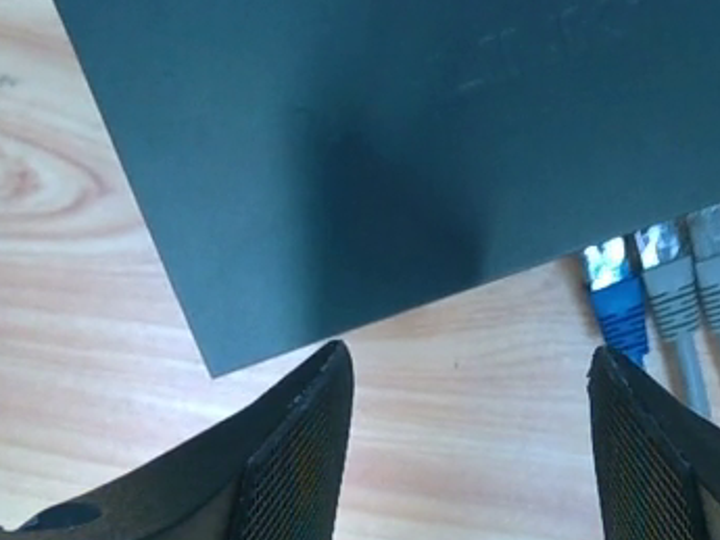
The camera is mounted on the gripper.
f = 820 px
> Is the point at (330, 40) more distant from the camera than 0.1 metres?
yes
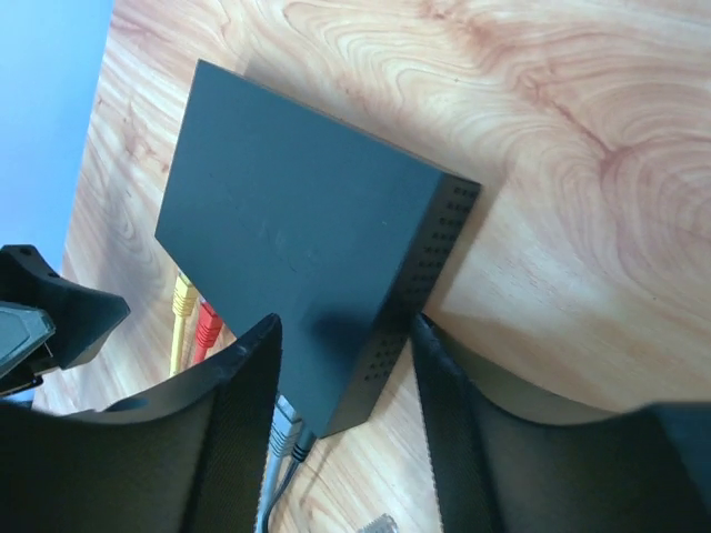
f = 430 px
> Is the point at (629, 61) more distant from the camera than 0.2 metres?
no
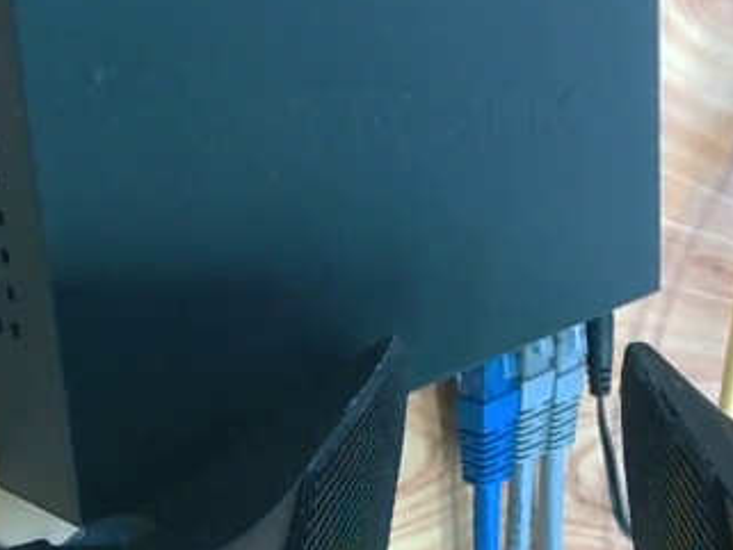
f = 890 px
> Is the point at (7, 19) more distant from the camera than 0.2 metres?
no
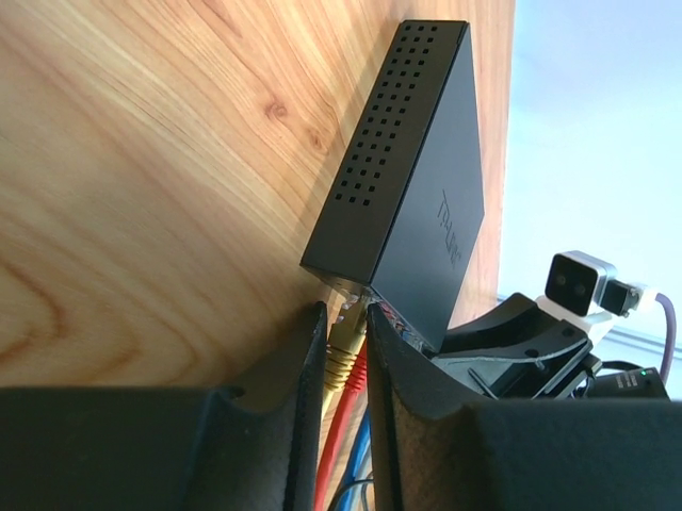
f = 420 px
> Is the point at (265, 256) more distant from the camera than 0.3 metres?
no
